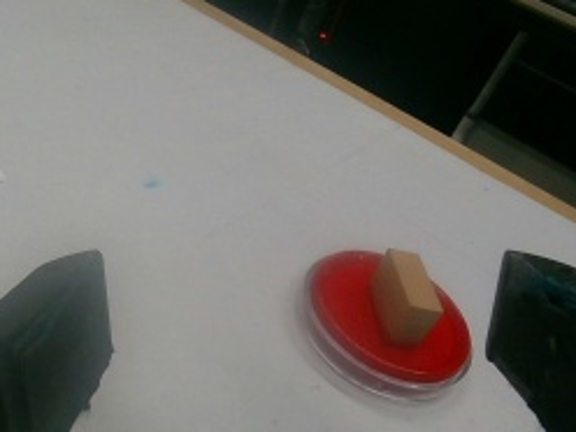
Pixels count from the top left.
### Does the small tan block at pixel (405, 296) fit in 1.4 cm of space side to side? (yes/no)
no

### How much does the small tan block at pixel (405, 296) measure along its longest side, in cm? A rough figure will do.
4 cm

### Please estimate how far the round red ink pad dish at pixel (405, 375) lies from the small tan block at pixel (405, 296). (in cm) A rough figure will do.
3 cm

